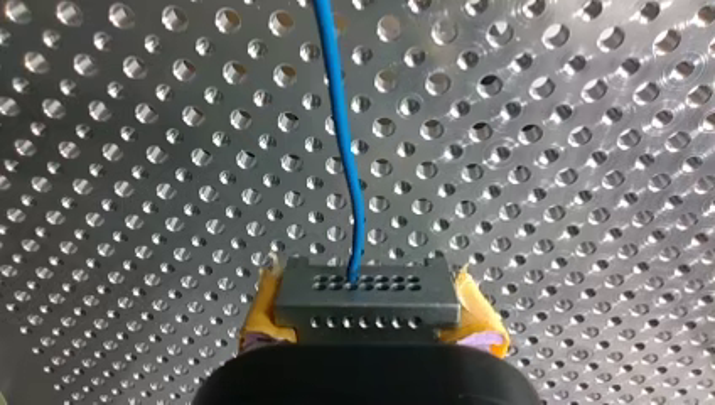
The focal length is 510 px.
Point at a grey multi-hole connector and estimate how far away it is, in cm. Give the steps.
Position in the image: (400, 302)
Edges: (275, 300), (457, 300)
Apparent size = 457 - 275 = 182 px
True size ~ 4.1 cm
Distance from the camera = focal length * true size / apparent size = 510 * 4.1 / 182 = 11.5 cm
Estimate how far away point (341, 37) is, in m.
0.191
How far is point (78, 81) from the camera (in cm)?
20.8
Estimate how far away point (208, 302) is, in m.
0.287
